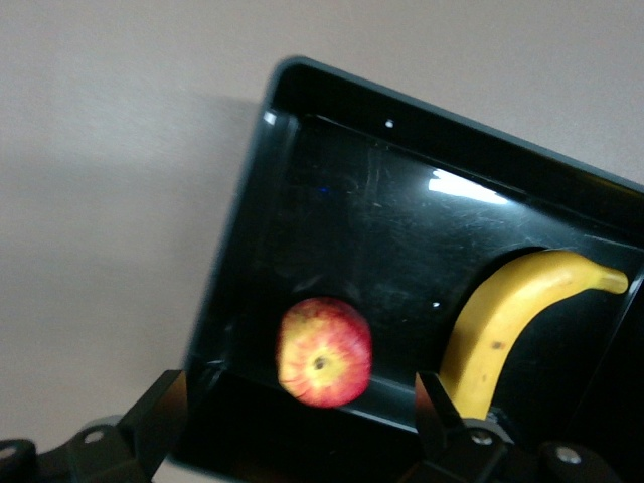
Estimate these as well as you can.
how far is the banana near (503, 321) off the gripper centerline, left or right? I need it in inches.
Right 5.4 in.
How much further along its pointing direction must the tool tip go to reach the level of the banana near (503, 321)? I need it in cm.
11.2 cm.
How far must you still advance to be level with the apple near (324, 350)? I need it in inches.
3.5 in.
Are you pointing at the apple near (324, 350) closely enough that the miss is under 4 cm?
Yes.
